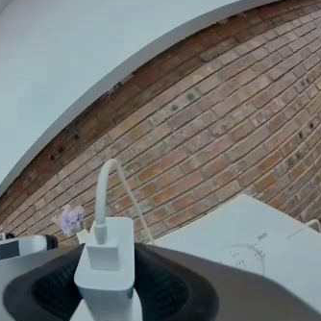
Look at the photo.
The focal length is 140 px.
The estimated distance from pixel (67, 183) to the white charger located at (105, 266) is 72.9 cm.
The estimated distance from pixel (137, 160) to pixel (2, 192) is 98.9 cm.
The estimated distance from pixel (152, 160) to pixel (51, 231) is 75.3 cm.
